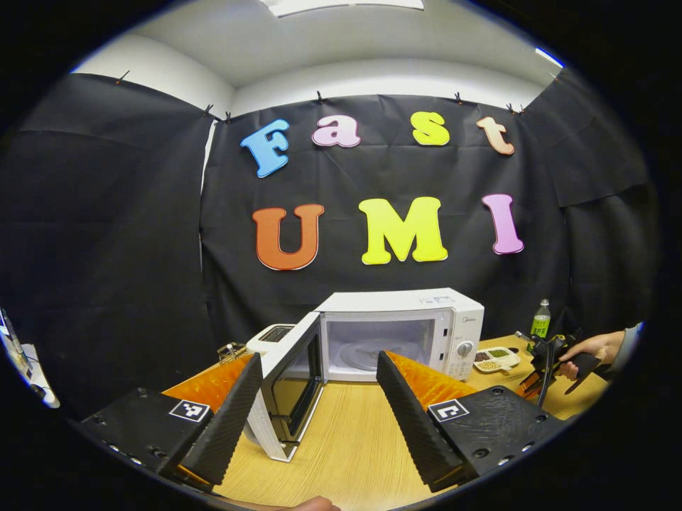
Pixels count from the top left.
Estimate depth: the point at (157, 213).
Depth: 72.5 cm.
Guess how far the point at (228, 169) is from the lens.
97.5 cm from the camera.
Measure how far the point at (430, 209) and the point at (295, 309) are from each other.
It's about 73.0 cm.
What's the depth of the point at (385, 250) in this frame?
Around 89.0 cm.
